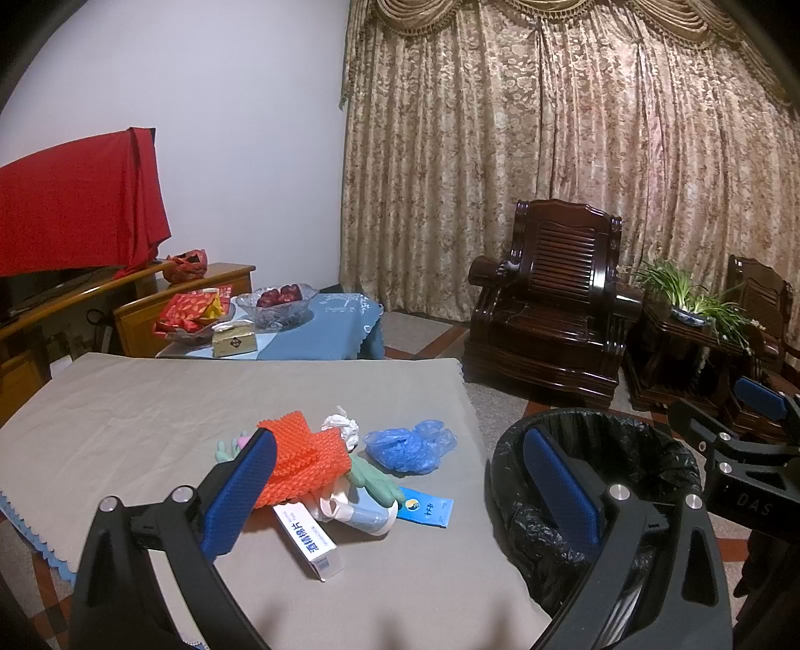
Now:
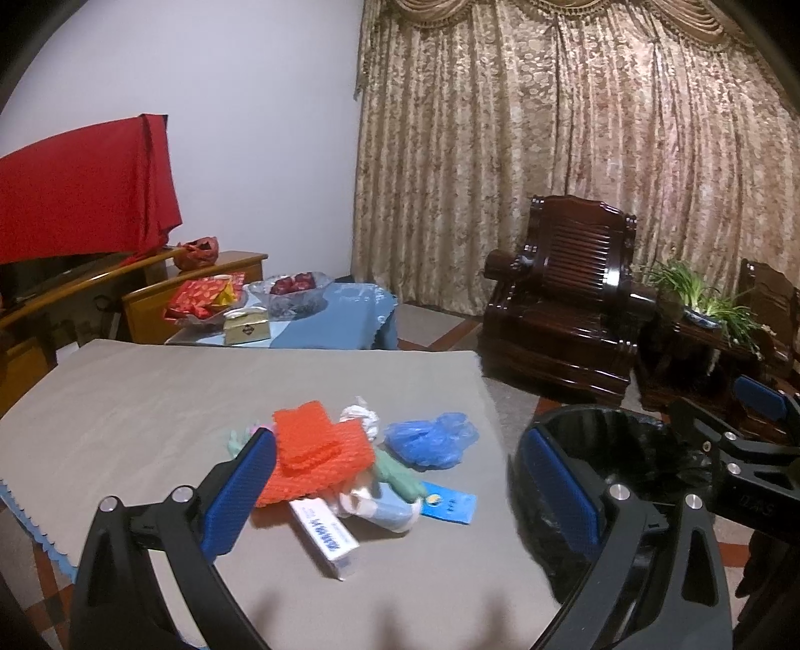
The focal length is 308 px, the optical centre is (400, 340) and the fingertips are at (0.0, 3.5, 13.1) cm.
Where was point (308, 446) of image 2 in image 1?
[288, 454]
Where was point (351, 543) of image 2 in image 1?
[329, 545]
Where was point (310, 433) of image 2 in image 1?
[291, 442]
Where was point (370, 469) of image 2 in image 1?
[346, 475]
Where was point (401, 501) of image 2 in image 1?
[377, 505]
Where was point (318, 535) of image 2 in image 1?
[299, 537]
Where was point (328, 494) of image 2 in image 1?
[309, 499]
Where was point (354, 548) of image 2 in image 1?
[331, 550]
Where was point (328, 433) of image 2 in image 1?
[307, 442]
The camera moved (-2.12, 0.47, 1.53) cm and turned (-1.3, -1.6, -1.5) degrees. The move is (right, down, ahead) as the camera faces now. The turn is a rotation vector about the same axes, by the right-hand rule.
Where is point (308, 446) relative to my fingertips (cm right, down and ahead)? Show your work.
Match in image 1: (288, 454)
Lens distortion: too large to triangulate
Estimated depth ≈ 28.3 cm
Right of the camera ≈ -9.1 cm
Down from the camera ≈ 10.5 cm
Offset = (right, down, depth) − fingertips = (-9.1, 10.5, 28.3) − (0.0, 3.5, 13.1) = (-9.1, 7.0, 15.2) cm
Would the fingertips close on that exact spot? no
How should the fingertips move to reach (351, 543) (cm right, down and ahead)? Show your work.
Match in image 1: (329, 545)
Lens distortion: too large to triangulate
Estimated depth ≈ 22.7 cm
Right of the camera ≈ -4.3 cm
Down from the camera ≈ 18.0 cm
Offset = (right, down, depth) − fingertips = (-4.3, 18.0, 22.7) − (0.0, 3.5, 13.1) = (-4.3, 14.5, 9.6) cm
Would the fingertips close on that exact spot? no
